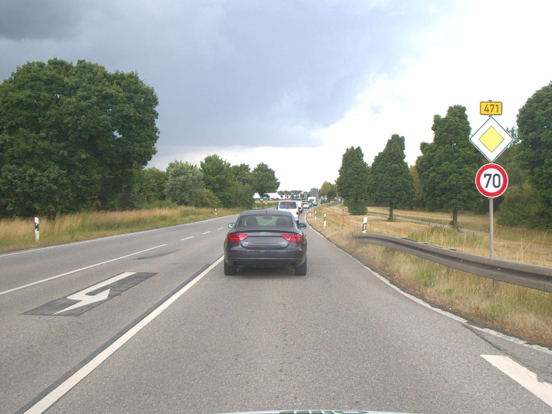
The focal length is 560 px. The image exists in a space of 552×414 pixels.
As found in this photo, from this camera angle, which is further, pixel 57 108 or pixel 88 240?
pixel 57 108

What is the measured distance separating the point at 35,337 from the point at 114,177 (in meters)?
38.8

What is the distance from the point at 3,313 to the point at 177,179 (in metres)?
66.9

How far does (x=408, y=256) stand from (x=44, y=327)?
9.28 m

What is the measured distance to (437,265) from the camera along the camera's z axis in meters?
11.4

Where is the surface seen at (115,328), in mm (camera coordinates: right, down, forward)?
(-1991, 1436, 6985)

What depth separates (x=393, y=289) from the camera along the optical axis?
10.2m

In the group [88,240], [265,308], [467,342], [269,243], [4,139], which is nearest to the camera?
[467,342]

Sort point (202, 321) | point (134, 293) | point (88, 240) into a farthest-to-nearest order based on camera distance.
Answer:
point (88, 240), point (134, 293), point (202, 321)

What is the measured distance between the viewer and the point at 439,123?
160 feet

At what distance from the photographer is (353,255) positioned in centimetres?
1740

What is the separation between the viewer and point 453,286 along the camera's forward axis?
9.34m

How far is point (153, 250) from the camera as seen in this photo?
18890 millimetres

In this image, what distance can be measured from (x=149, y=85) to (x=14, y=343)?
109ft

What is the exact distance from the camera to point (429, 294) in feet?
30.5

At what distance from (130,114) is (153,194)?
3659 centimetres

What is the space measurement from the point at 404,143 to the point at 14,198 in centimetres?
4802

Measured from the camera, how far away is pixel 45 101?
111 feet

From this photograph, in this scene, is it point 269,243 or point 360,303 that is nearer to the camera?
point 360,303

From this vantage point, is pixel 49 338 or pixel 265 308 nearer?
pixel 49 338

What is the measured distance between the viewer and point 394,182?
6707 cm

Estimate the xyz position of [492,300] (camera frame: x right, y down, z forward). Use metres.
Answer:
(3.12, 1.29, 7.94)

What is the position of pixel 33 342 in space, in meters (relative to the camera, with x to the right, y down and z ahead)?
(-2.69, 1.44, 6.30)
